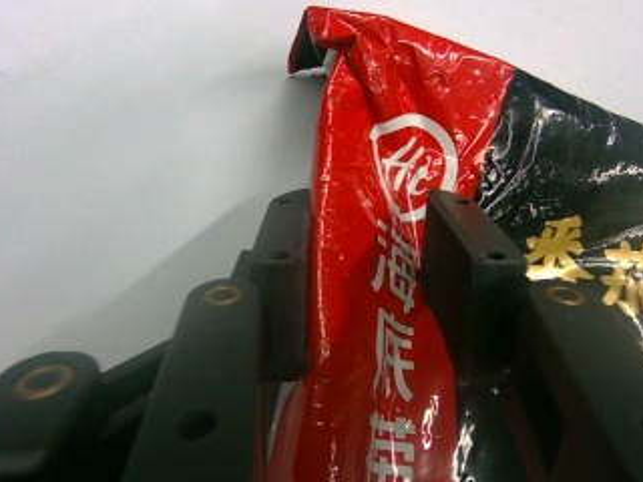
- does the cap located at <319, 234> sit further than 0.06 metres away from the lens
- No cap visible.
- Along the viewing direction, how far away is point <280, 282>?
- 0.074 metres.
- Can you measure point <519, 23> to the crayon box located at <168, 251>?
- Crayon box not visible.
